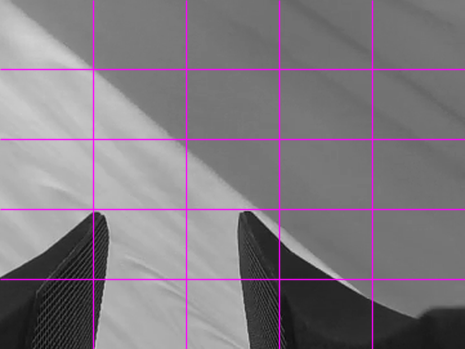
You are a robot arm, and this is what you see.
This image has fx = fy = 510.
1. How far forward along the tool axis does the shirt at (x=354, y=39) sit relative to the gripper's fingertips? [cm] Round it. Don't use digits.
ten centimetres
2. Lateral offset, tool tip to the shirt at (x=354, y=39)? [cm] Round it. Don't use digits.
right: eight centimetres
